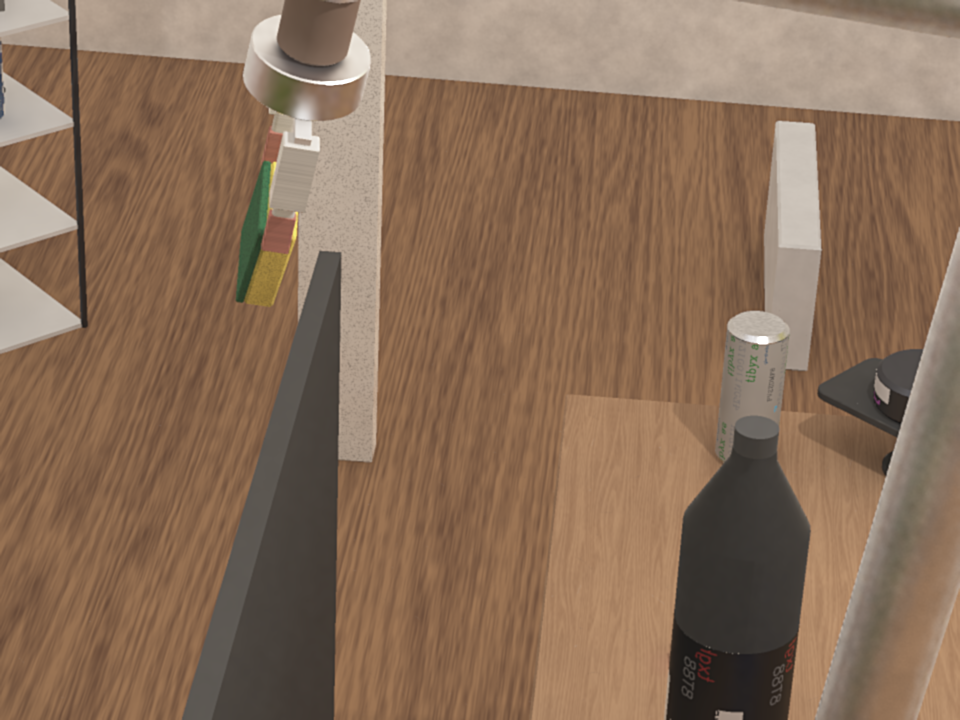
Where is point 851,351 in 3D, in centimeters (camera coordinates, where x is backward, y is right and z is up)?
(-395.0, 54.3, 1.2)

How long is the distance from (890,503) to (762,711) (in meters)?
0.351

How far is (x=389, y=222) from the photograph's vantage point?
424.4 cm

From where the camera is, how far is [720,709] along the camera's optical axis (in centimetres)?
188.4

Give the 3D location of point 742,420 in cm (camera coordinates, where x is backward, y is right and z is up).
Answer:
(-182.4, 17.7, -4.1)

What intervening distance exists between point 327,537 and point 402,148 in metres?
2.061

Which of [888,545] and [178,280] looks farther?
[178,280]

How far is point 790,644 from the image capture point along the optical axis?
6.155 feet

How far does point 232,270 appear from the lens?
4088 mm

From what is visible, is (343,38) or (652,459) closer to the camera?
(343,38)

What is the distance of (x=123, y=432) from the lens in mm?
3678

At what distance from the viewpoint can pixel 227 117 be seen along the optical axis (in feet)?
14.934

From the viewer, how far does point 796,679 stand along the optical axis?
6.868 ft

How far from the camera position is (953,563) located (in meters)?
1.588

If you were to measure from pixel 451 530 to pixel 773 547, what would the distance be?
5.582 ft

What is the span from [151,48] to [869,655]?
3.304m

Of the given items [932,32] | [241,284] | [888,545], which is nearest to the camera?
[932,32]
